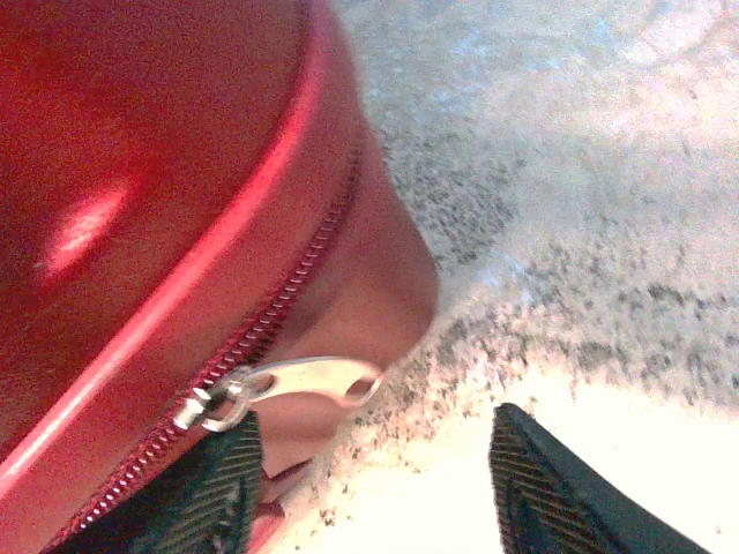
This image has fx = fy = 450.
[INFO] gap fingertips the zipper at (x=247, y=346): 3.3 centimeters
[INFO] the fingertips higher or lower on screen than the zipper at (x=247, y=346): lower
